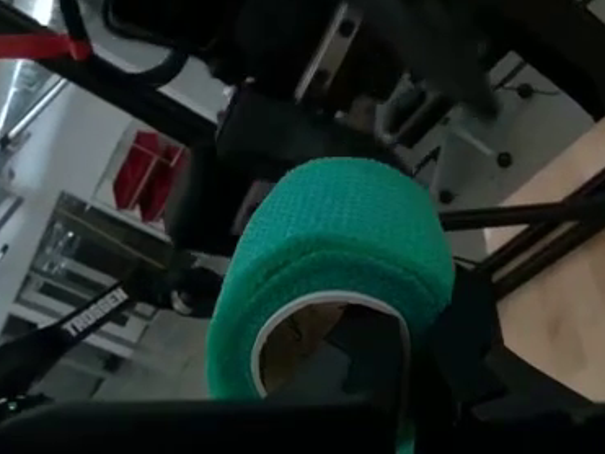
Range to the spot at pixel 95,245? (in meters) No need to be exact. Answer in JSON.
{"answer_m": 5.6}
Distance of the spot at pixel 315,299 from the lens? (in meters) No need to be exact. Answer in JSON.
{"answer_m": 0.1}
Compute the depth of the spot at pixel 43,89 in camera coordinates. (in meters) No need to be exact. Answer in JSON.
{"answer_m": 4.8}
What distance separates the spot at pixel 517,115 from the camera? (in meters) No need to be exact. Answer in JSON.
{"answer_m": 2.3}
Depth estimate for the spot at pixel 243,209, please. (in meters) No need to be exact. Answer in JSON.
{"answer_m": 0.2}
